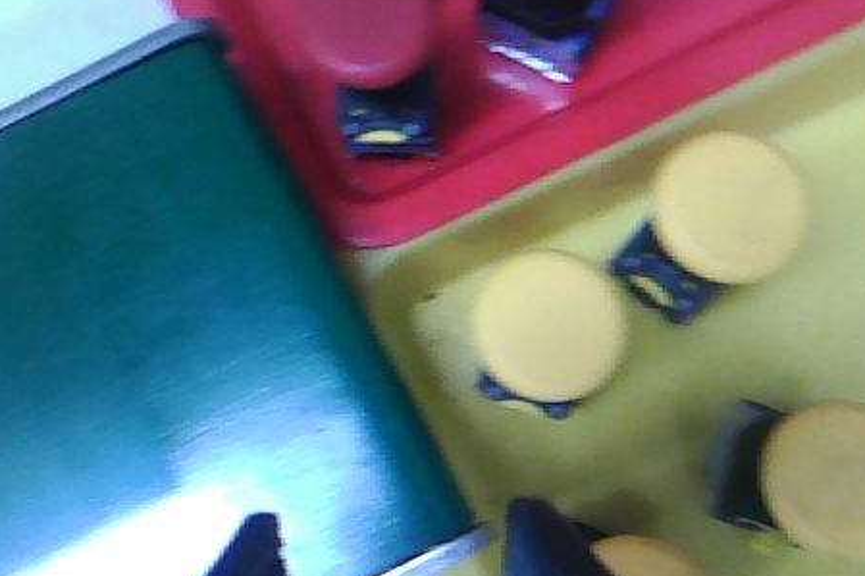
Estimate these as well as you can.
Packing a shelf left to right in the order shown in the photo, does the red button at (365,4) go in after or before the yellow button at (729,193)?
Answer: before
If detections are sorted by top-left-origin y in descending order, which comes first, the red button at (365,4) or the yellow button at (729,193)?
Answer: the yellow button
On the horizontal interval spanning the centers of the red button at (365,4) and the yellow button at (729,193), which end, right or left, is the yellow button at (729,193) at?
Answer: right
